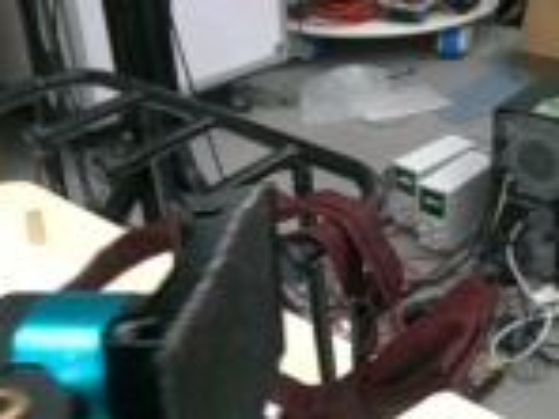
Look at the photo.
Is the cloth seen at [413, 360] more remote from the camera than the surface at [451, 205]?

No.

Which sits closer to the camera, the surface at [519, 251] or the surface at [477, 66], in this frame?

The surface at [519, 251].

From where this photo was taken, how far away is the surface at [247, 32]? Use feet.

8.9 feet.

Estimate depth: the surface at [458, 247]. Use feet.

5.8 feet.

